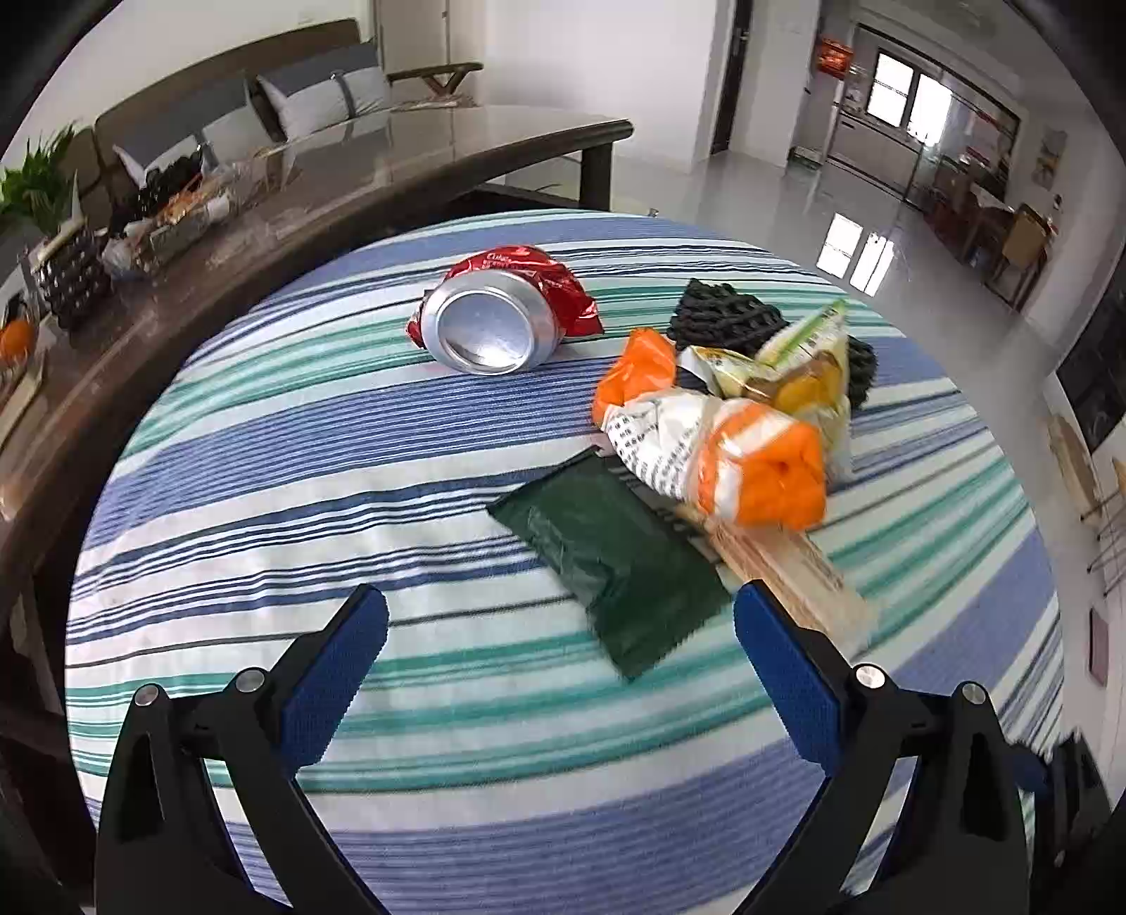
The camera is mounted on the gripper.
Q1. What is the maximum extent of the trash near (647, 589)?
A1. 8.1 cm

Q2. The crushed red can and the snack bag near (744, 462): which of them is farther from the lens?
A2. the crushed red can

